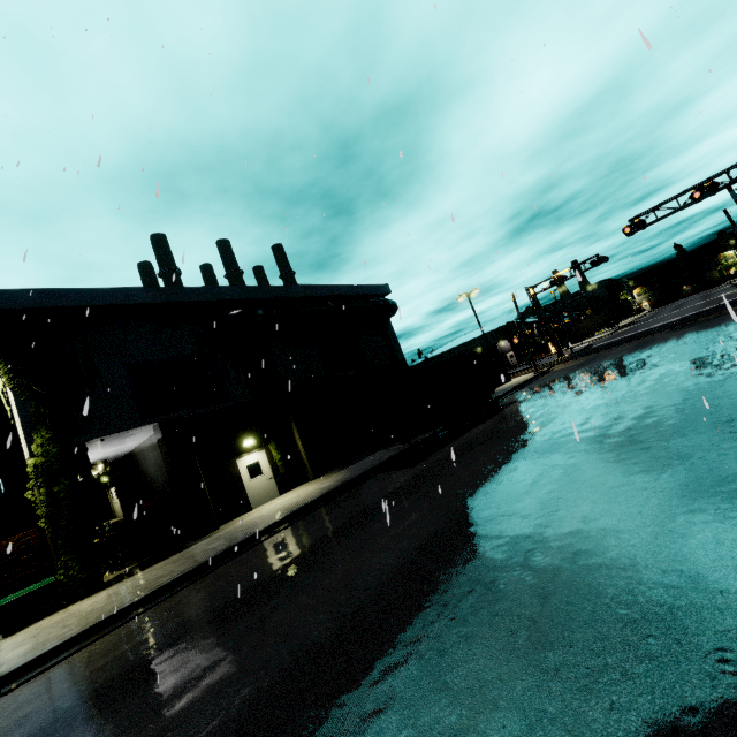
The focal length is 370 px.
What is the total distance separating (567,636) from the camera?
360 cm

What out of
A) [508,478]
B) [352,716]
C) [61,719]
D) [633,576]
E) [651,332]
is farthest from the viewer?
[651,332]

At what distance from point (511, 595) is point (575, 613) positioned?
80 cm

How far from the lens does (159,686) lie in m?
5.47

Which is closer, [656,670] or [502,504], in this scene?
[656,670]

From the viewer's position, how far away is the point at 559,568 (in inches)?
185

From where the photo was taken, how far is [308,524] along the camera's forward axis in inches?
458

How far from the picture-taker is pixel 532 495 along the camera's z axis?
7273 millimetres

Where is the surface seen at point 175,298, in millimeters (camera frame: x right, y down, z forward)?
(-8620, -3114, 16469)

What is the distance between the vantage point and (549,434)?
37.4 feet

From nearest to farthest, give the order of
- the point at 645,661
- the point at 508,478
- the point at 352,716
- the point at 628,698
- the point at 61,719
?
the point at 628,698, the point at 645,661, the point at 352,716, the point at 61,719, the point at 508,478

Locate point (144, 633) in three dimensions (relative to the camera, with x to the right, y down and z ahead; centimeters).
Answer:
(-471, 558, 774)

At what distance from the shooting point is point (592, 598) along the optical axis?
3971 millimetres

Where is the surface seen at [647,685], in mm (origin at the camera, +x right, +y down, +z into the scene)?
(2159, 2453, 2850)

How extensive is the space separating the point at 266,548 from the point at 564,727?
9405 mm

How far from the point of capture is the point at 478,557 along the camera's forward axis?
5.70 metres

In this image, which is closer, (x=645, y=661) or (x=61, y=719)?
(x=645, y=661)

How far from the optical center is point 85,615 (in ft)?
32.2

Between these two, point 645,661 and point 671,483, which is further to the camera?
point 671,483

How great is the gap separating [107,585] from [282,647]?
11.1m

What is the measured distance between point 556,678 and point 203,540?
1399cm

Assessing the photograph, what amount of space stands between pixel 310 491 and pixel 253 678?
448 inches

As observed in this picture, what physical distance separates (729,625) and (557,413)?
459 inches
